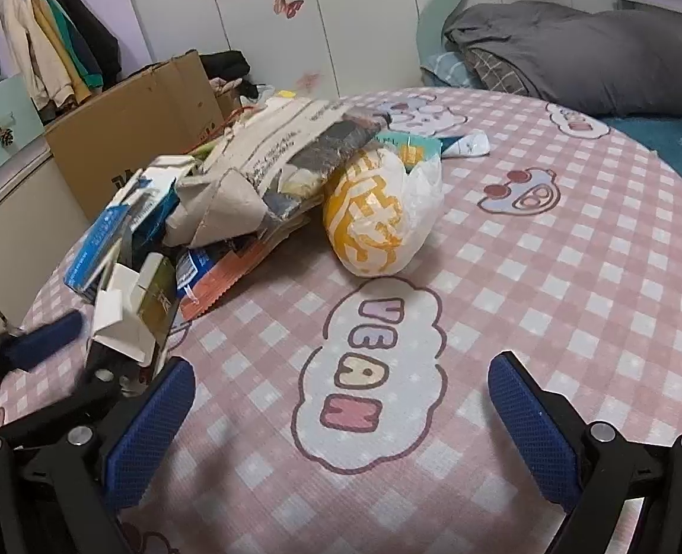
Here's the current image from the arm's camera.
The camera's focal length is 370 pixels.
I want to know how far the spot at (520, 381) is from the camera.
Relative to the camera, the spot at (520, 381) sits at a depth of 3.6 inches.

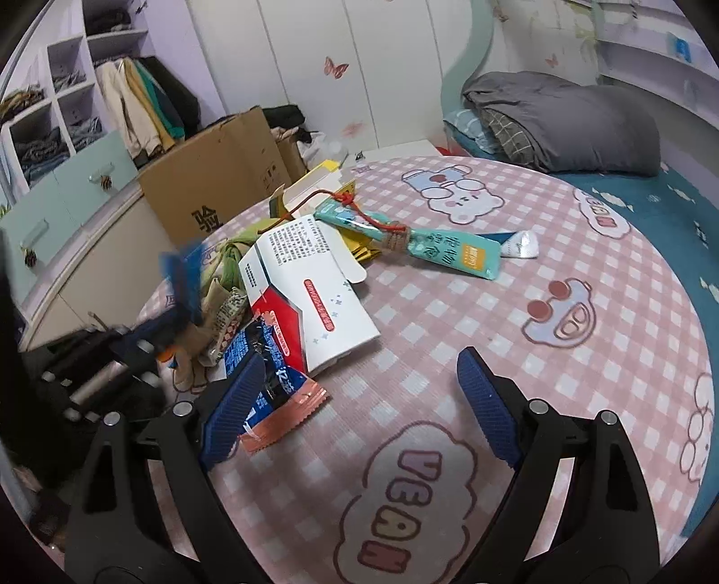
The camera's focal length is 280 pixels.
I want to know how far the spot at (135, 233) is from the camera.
Relative to the camera, the spot at (135, 233) sits at a depth of 28.6 inches.

